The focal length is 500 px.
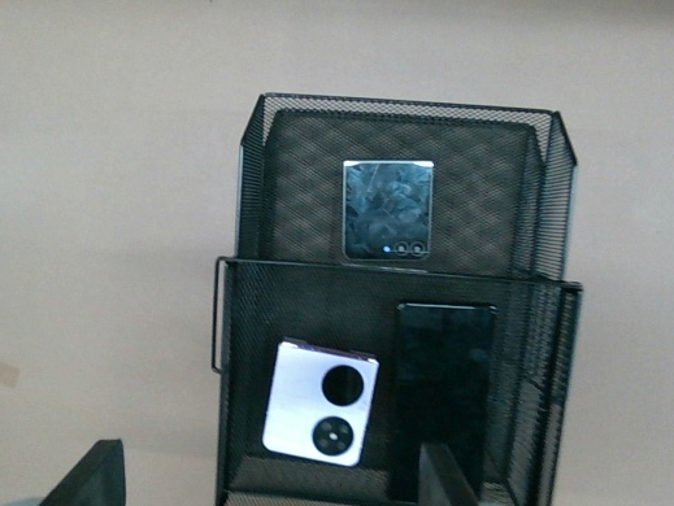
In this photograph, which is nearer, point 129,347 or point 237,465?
point 237,465

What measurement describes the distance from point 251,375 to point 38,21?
420 mm

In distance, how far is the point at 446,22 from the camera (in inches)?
19.21

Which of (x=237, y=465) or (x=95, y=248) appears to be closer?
(x=237, y=465)

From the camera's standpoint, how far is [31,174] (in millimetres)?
510

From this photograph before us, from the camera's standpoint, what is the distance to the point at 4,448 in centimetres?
53.3

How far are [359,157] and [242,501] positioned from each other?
0.33m

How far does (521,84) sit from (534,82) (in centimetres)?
1.2

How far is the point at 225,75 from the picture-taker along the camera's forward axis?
1.632 feet

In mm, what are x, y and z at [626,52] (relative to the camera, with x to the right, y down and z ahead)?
(268, -186, 484)

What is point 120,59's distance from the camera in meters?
0.50

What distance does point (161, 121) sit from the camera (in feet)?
1.65

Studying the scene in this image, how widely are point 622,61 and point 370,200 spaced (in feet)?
0.92

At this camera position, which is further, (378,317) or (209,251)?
(209,251)

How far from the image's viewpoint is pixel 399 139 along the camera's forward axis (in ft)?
1.62

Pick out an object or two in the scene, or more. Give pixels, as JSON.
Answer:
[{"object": "mesh tray", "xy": [398, 275]}]

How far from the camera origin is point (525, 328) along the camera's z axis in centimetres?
44.0

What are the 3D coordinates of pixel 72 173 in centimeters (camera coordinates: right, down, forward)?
(-27.5, -8.3, 50.9)
